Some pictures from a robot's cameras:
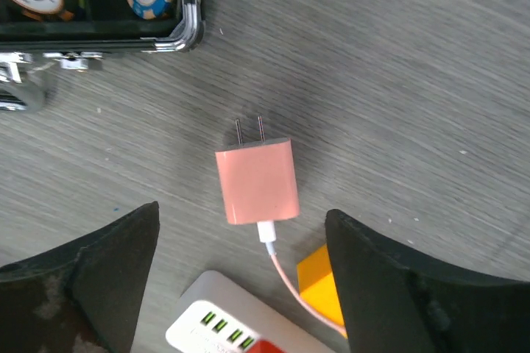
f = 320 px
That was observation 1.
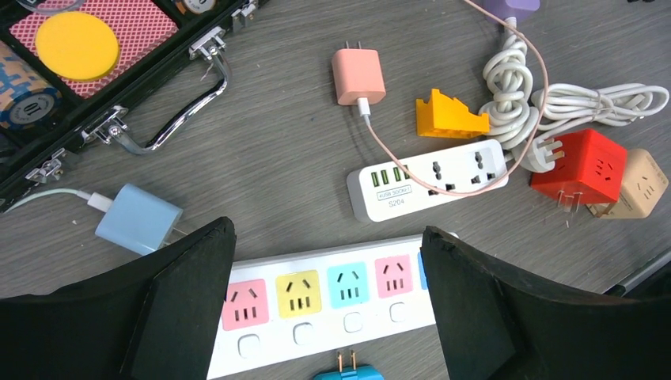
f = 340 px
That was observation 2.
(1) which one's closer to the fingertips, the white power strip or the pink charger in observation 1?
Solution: pink charger
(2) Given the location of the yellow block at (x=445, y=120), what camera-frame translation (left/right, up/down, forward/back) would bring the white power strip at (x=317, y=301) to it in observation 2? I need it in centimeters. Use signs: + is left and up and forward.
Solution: (-11.8, +15.4, +5.0)
